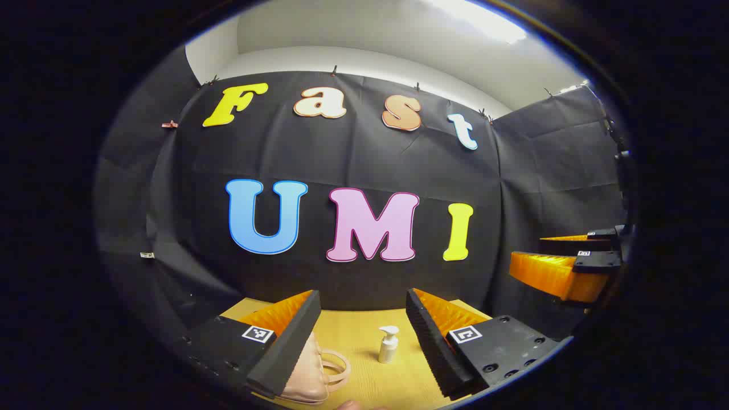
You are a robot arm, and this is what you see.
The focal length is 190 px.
[INFO] the spot at <445, 258> depth estimate (m): 0.809
[INFO] direct distance the light wooden table at <364, 324>–the spot at <248, 272> (m): 0.557
[INFO] nearer the camera, the spot at <362, 277> or the spot at <364, 103>: spot at <362, 277>
